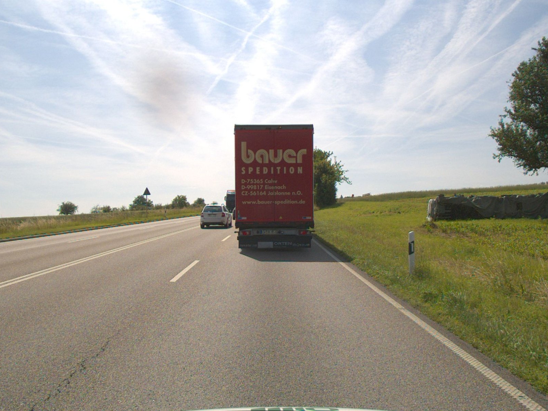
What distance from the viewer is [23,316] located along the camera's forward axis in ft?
24.3

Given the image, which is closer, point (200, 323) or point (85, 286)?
point (200, 323)

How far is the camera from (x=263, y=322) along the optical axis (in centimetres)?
720

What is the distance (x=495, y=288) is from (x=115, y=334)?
6.92 metres

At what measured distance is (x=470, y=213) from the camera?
38.5 meters

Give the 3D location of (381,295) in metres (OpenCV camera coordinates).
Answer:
(1.80, 1.44, 9.29)

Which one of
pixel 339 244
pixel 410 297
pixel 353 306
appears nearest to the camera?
pixel 353 306

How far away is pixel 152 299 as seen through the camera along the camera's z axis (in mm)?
8899

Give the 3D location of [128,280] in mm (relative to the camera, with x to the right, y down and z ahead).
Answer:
(-2892, 1424, 10979)

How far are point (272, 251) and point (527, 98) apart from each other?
91.5ft

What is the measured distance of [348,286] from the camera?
10492 mm

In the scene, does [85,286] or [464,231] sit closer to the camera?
[85,286]

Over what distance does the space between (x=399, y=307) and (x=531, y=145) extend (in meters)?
33.4

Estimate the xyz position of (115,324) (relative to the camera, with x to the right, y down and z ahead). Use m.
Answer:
(-2.01, 1.44, 6.99)

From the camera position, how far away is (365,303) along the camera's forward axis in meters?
8.64

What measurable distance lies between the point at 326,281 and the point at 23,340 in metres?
6.16

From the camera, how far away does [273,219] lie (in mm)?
17453

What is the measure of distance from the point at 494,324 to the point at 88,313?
5.38m

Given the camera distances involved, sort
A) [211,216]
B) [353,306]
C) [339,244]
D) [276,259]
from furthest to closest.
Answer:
[211,216]
[339,244]
[276,259]
[353,306]

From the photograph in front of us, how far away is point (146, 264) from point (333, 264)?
15.7 feet

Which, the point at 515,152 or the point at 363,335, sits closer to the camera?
the point at 363,335

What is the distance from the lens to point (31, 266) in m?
13.7

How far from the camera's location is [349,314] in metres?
7.72
